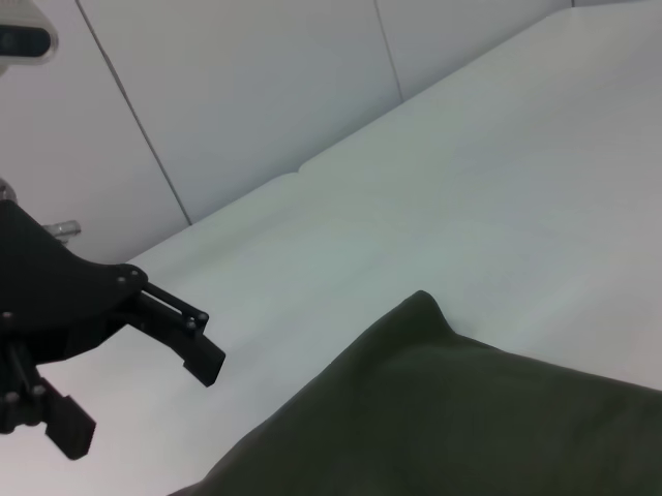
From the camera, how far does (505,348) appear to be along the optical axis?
41.1 cm

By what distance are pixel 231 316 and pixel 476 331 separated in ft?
0.779

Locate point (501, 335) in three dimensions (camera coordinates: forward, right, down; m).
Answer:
(0.424, 0.111, 0.057)

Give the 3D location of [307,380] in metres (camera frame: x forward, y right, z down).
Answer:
(0.451, -0.021, 0.094)

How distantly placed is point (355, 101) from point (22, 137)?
441 millimetres

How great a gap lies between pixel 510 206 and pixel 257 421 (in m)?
0.298

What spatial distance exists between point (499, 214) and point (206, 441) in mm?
315

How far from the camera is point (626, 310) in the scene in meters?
0.405

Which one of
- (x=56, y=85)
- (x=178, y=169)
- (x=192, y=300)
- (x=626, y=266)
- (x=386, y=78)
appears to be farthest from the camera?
(x=386, y=78)

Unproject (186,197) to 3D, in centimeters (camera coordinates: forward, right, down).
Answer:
(82.5, -19.7, -6.9)

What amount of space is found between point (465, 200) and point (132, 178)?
1.376 ft

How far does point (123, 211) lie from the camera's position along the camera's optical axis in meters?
0.789

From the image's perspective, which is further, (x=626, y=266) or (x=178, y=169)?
(x=178, y=169)

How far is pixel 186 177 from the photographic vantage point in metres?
0.817

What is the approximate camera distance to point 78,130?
73.7 centimetres

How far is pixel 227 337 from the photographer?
545 mm

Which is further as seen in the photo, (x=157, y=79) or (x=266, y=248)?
(x=157, y=79)

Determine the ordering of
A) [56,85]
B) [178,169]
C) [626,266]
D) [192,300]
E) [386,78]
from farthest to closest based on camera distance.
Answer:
[386,78], [178,169], [56,85], [192,300], [626,266]

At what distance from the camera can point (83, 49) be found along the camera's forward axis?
2.349 ft

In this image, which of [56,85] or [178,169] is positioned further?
[178,169]

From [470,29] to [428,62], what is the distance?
0.094 m

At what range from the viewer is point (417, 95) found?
949mm

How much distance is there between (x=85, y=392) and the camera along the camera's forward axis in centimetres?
55.3
